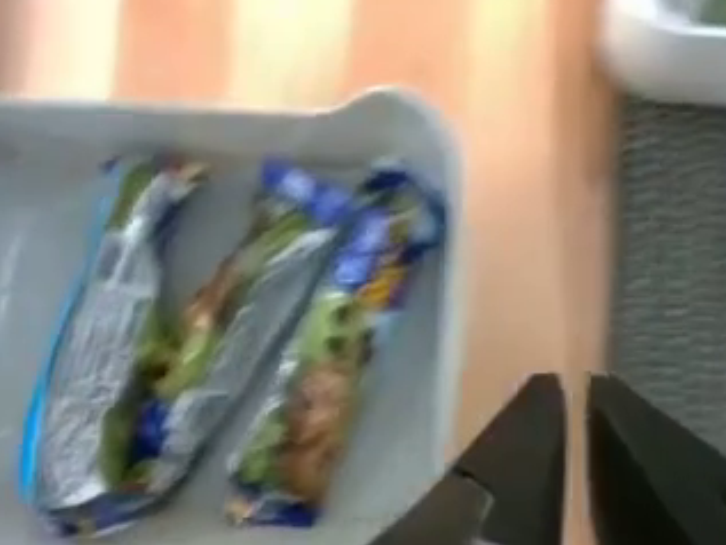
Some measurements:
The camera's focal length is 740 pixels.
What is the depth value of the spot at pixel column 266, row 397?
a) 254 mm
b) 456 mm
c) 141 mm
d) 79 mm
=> a
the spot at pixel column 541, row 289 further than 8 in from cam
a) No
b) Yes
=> b
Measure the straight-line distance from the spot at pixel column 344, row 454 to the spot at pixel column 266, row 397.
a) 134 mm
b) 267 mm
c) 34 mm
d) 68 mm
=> c
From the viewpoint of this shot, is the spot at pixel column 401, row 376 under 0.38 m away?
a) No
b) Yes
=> b
